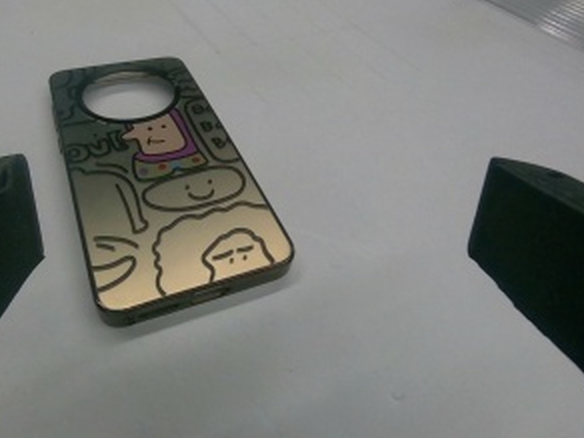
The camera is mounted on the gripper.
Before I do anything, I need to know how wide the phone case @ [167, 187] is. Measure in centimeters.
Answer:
Probably around 7.8 cm.
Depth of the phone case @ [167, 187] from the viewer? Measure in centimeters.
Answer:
The camera is 19.3 cm from the phone case @ [167, 187].
